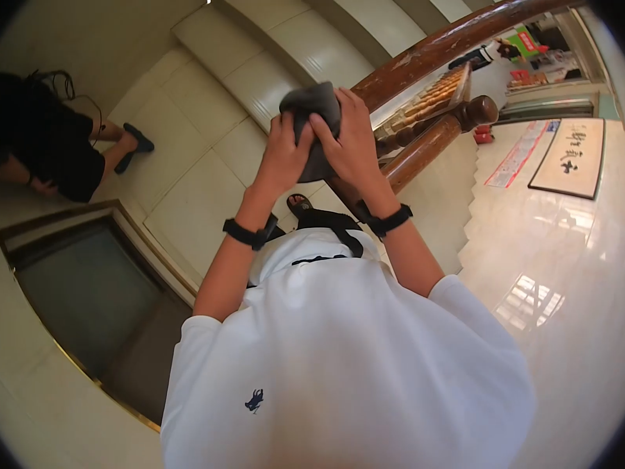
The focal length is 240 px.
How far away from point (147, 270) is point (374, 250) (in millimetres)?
1279

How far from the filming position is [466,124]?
0.573 m

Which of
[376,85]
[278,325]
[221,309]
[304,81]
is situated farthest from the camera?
[304,81]

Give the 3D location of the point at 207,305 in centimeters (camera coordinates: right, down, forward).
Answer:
(-16.1, 10.9, 33.3)

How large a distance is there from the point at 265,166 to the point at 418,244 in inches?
10.52

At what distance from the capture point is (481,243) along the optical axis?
1584 mm

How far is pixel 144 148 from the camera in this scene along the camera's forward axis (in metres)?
1.099

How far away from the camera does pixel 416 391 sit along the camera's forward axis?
172mm

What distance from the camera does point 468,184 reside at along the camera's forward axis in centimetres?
197.4

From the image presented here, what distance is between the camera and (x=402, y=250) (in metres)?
0.360

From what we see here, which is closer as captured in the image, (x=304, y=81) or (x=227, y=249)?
(x=227, y=249)

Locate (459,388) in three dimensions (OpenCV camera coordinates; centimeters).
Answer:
(14.2, 14.5, 16.1)

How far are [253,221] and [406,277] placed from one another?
10.23 inches

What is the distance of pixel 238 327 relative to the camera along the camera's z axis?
1.038ft

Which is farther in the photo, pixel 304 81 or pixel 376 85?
pixel 304 81

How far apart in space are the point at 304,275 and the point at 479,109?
66.0cm

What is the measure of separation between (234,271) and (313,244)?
0.590 ft

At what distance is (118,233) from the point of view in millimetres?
1121

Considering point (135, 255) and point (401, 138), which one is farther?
point (135, 255)

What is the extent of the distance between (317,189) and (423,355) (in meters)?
1.224

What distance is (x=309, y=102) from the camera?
0.973 ft

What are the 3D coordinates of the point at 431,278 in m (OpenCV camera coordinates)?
(0.197, 0.071, 0.356)

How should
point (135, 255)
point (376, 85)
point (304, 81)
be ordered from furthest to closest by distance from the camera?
point (135, 255) > point (304, 81) > point (376, 85)
